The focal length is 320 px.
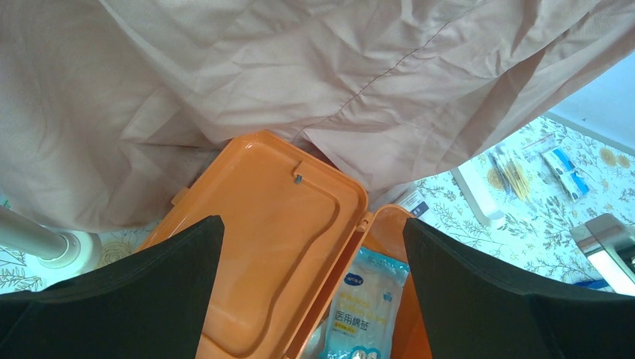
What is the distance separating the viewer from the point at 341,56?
0.22 metres

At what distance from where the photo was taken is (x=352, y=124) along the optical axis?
310mm

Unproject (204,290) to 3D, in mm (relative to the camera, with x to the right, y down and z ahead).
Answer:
(-45, 42, 125)

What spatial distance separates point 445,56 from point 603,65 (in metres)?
0.15

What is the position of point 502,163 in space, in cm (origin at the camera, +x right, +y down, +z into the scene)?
(31.4, -3.4, 54.8)

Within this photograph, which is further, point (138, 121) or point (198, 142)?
point (198, 142)

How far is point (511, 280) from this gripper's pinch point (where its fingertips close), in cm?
8.8

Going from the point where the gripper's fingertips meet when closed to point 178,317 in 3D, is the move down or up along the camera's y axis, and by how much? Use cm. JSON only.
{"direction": "down", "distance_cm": 2.4}

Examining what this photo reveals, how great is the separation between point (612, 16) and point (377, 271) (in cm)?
32.6

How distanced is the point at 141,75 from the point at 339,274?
0.24m

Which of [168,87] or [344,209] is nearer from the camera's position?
[168,87]

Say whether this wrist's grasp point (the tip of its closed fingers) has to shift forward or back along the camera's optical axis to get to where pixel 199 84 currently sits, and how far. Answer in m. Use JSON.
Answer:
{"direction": "forward", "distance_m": 0.066}

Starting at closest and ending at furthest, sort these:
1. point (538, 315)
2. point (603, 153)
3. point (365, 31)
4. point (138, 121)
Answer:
point (538, 315)
point (365, 31)
point (138, 121)
point (603, 153)

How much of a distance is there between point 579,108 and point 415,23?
0.62 m

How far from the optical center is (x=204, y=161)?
408 mm

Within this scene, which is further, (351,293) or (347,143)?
(351,293)

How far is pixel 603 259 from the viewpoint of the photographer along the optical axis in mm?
163

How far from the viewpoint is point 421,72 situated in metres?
0.24

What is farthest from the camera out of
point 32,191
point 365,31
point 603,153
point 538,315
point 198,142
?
point 603,153

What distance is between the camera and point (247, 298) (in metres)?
0.29

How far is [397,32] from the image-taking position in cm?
19.7

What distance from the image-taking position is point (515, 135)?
1.901ft

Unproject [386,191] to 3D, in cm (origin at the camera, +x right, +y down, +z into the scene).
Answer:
(9.3, 1.1, 44.2)

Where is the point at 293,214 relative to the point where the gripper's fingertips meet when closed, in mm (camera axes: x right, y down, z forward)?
(-24, 13, 180)

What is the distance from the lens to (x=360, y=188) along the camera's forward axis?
32.9 cm

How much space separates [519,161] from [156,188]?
1.882 ft

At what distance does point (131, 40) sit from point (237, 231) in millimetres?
193
